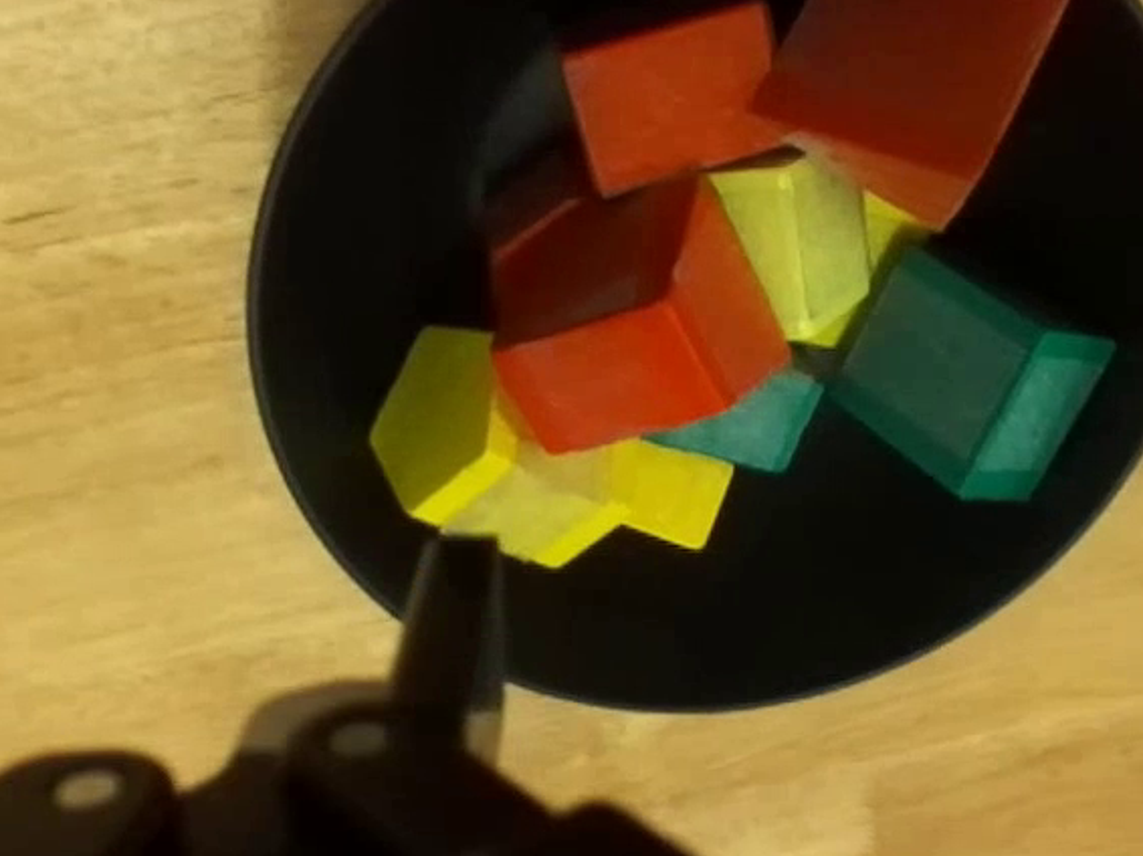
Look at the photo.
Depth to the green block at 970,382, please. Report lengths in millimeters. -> 288 mm.
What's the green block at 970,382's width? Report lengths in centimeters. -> About 4.6 cm, judging by the image.
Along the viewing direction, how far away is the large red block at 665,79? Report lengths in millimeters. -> Depth: 262 mm.
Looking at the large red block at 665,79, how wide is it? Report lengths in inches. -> The large red block at 665,79: about 1.4 in.
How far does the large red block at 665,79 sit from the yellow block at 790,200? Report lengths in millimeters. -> 32 mm
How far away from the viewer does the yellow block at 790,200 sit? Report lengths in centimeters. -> 27.2 cm.
